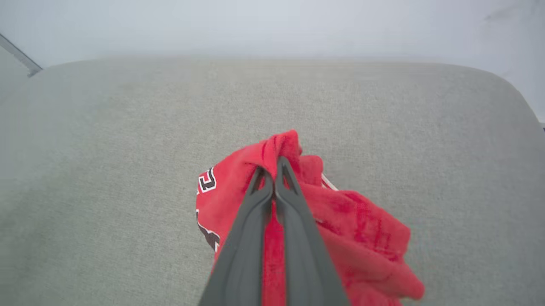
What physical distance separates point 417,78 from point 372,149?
6.91 inches

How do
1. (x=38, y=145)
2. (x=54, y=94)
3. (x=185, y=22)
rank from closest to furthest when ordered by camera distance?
(x=38, y=145), (x=54, y=94), (x=185, y=22)

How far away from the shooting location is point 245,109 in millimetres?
326

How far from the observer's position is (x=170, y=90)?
1.226 feet

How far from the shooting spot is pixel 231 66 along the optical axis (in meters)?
0.400

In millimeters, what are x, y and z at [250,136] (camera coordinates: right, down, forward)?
(-30, -19, 296)

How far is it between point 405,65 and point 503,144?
0.192 meters

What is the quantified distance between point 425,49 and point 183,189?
58.1 centimetres

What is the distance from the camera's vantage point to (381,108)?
30.2cm

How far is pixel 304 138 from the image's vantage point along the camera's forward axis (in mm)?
285

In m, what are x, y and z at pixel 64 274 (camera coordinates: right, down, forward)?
(-0.257, 0.155, 0.240)

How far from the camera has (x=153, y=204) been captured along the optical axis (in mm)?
262

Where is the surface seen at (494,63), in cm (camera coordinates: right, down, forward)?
(52.2, -20.2, 45.3)

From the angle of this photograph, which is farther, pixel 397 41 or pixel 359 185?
pixel 397 41

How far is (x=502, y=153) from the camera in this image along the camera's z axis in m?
0.252

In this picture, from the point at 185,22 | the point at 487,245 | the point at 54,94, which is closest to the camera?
the point at 487,245

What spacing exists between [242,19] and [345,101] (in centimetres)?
34.6

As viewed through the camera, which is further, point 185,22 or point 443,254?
point 185,22

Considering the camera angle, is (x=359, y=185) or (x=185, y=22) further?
(x=185, y=22)

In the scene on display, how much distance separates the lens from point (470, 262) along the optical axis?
19.7cm

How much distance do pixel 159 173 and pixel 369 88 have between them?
34.0 cm

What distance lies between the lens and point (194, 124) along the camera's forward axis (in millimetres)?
320

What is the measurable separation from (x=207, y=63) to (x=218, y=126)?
184mm
